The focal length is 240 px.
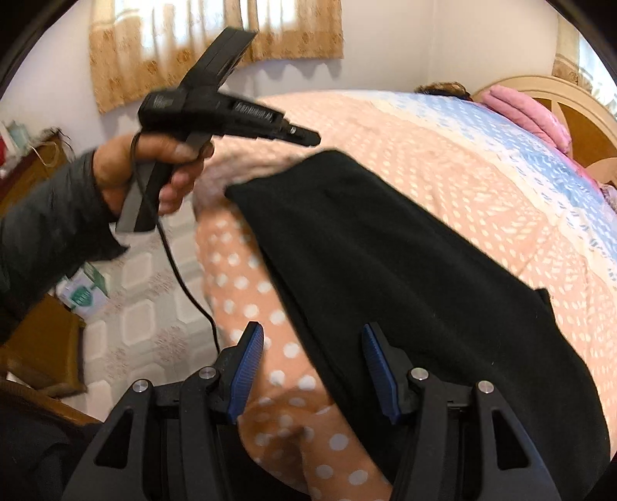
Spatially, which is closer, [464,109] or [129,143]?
[129,143]

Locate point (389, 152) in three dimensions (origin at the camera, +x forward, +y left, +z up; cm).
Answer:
(29.5, -11.1, 16.0)

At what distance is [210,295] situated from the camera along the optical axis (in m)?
0.179

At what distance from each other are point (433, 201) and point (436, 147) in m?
0.180

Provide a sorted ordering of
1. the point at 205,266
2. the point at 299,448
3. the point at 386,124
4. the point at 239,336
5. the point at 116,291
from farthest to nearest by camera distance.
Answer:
the point at 116,291
the point at 386,124
the point at 205,266
the point at 239,336
the point at 299,448

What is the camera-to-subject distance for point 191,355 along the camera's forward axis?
730 millimetres

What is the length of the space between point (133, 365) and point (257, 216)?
939mm

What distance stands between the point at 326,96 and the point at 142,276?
1.083 meters

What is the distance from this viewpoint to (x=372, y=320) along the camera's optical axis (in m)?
0.132

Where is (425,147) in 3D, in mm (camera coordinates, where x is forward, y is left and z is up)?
(318, -187, 193)

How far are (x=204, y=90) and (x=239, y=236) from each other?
5.02 inches

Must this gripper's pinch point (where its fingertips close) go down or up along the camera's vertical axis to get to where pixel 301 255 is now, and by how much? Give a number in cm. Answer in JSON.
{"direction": "up", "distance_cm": 4.3}

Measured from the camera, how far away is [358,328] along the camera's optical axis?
0.431ft

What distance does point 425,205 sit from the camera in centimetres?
22.0

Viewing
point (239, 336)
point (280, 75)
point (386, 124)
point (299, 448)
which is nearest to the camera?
point (299, 448)

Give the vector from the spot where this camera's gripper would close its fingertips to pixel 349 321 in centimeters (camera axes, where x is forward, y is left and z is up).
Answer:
(0.6, -2.1, 0.4)

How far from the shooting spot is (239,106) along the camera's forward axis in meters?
0.138

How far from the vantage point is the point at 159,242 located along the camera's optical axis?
1.065 metres

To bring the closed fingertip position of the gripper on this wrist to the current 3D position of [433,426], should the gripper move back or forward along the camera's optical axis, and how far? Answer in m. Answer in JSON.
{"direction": "back", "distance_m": 0.082}

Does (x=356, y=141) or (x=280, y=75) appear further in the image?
(x=280, y=75)

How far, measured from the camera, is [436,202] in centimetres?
22.4

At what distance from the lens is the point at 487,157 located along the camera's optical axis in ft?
1.031

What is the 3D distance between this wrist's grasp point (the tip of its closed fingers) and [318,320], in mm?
10

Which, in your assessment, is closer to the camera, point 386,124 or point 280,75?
point 386,124

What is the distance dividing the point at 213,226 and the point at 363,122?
1.112ft

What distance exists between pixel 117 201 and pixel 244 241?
12.7cm

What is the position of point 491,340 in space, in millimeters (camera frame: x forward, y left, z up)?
(115, -117, -48)
